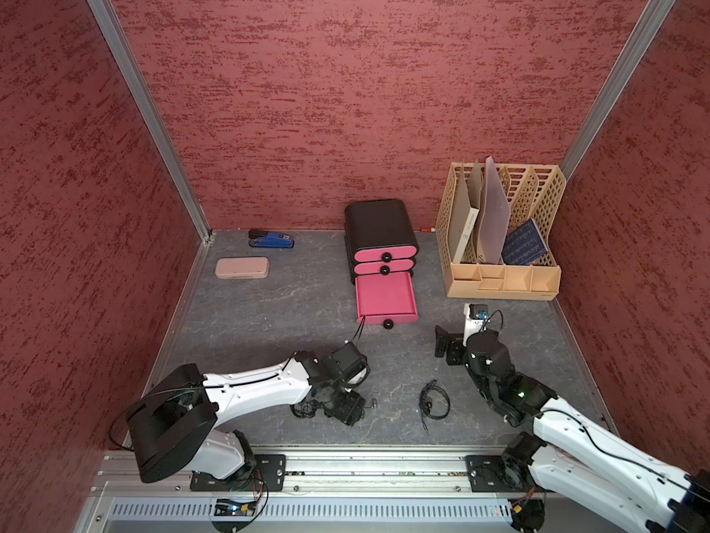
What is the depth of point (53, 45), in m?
0.633
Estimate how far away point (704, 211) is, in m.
0.652
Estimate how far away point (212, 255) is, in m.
1.171
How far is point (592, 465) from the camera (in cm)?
50.3
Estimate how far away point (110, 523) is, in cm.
70.8
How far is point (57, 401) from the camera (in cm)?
64.7
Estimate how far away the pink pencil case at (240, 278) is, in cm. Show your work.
Endpoints: (217, 278), (262, 278)
Actual size ≈ 14.8 cm
Size in the image = 262 - 217 = 45 px
Focal length ≈ 340 px
Depth = focal length * actual size / size in the image = 340 * 14.8 / 45 = 111.8 cm
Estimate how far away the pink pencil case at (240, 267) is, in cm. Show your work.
Endpoints: (213, 267), (268, 267)
Actual size ≈ 18.0 cm
Size in the image = 268 - 213 = 55 px
Depth = focal length * actual size / size in the image = 340 * 18.0 / 55 = 111.3 cm
